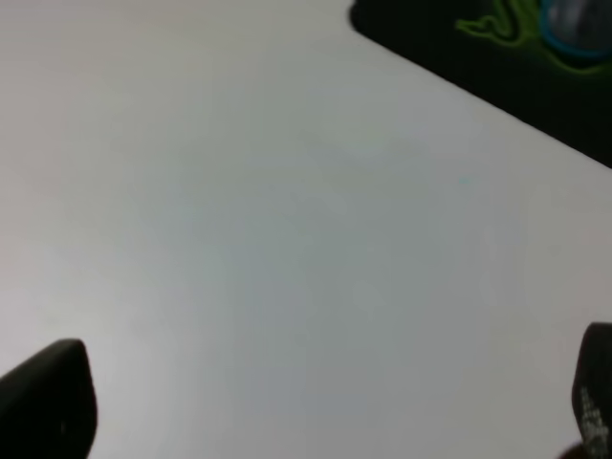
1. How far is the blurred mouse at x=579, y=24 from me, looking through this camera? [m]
0.421 m
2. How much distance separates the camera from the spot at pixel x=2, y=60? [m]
0.401 m
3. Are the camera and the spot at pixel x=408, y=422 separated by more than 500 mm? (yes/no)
No
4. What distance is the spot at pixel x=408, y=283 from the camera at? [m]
0.355 m
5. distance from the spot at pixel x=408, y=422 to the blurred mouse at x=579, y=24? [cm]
30.7 cm
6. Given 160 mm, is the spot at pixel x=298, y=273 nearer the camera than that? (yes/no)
No
